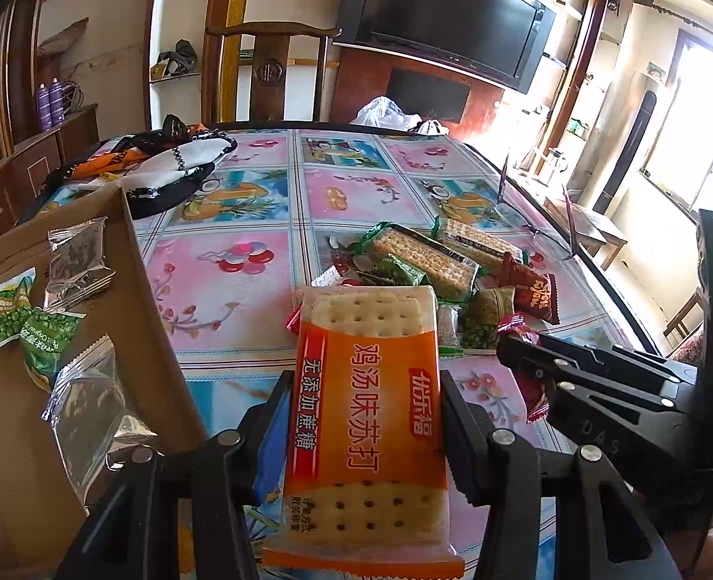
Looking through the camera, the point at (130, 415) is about 12 centimetres away.
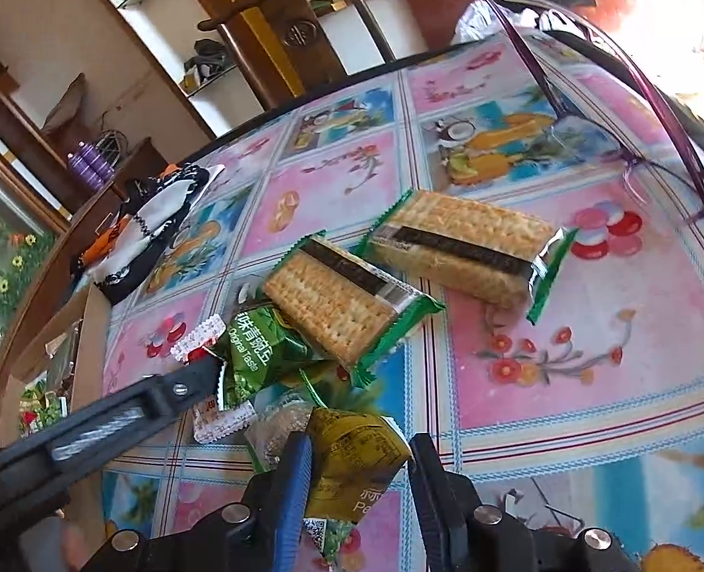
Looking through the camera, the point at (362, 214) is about 25 centimetres away.
